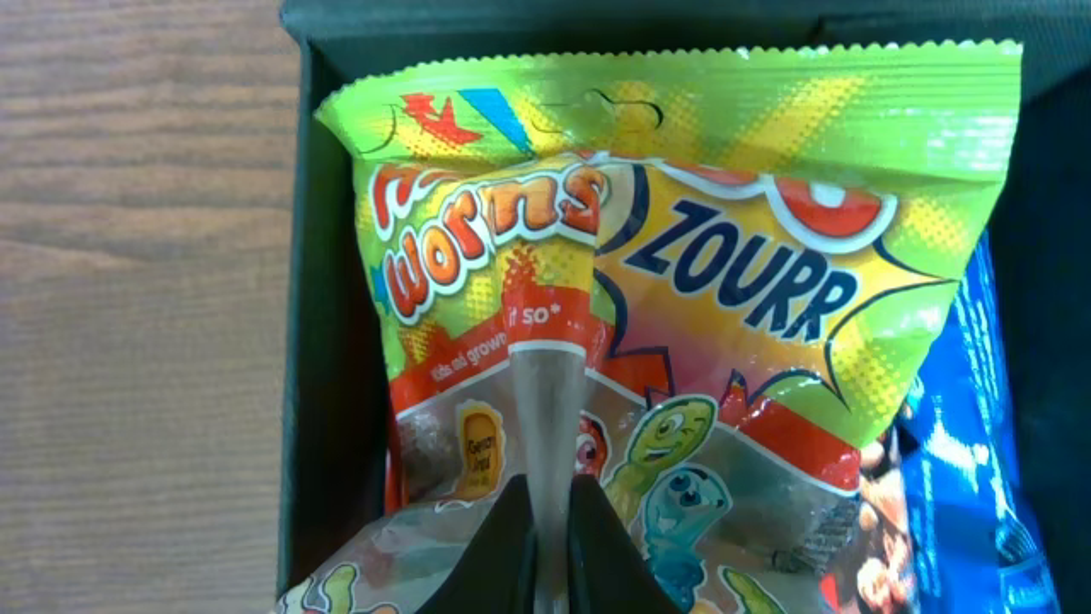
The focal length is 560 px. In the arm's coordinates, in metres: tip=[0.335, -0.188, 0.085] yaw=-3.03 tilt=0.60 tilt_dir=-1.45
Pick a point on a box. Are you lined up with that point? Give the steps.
Box: at (362, 40)
Going straight down, the gripper lands at: (547, 446)
Offset right in the picture ≈ -0.043 m
Offset up in the picture ≈ 0.096 m
Picture right, in the arm's axes = (cos(yaw), sin(yaw)) = (cos(-3.03), sin(-3.03)) = (-0.994, -0.111)
Picture up, in the arm's axes = (-sin(yaw), cos(yaw)) = (0.111, -0.994)
Move = offset right × picture right + offset up × picture up = -0.043 × (-0.994, -0.111) + 0.096 × (0.111, -0.994) = (0.053, -0.091) m
Target = tip + move = (0.335, -0.188) + (0.053, -0.091) = (0.388, -0.279) m
Length of the move = √(0.053² + (-0.091)²) = 0.105 m
Lined up (within 0.02 m)? 0.105 ≥ 0.02, so no
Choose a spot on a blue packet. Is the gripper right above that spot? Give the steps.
Blue packet: at (979, 563)
Going straight down, the gripper lands at: (547, 446)
Offset right in the picture ≈ 0.107 m
Offset up in the picture ≈ -0.022 m
Picture right, in the arm's axes = (cos(yaw), sin(yaw)) = (cos(-3.03), sin(-3.03)) = (-0.994, -0.111)
Picture up, in the arm's axes = (-sin(yaw), cos(yaw)) = (0.111, -0.994)
Move = offset right × picture right + offset up × picture up = 0.107 × (-0.994, -0.111) + (-0.022) × (0.111, -0.994) = (-0.109, 0.010) m
Target = tip + move = (0.335, -0.188) + (-0.109, 0.010) = (0.226, -0.178) m
Length of the move = √((-0.109)² + 0.010²) = 0.109 m
Lined up (within 0.02 m)? 0.109 ≥ 0.02, so no
